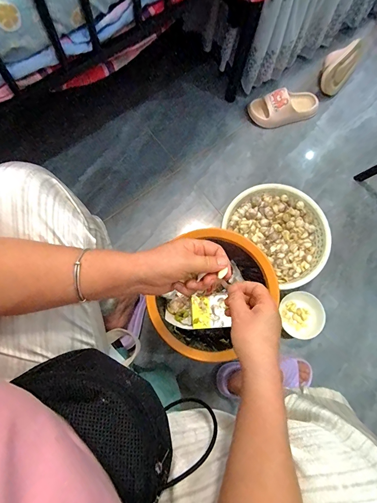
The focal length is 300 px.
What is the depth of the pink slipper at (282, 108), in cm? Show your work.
Edge pixels: (249, 116), (317, 97)
True size across the view ≈ 23.5 cm
Size in the image = √((317 − 249)² + (116 − 97)²) = 71 px
Depth = focal length × true size / size in the image = 300 × 23.5 / 71 = 99.3 cm
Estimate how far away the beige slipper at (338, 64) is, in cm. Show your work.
Edge pixels: (356, 39), (327, 96)
True size across the view ≈ 22.1 cm
Size in the image = √((356 − 327)² + (96 − 39)²) = 64 px
Depth = focal length × true size / size in the image = 300 × 22.1 / 64 = 103.6 cm
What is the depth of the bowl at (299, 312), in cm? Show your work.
Edge pixels: (301, 291), (301, 340)
True size across the view ≈ 13.4 cm
Size in the image = 340 − 291 = 49 px
Depth = focal length × true size / size in the image = 300 × 13.4 / 49 = 82.0 cm
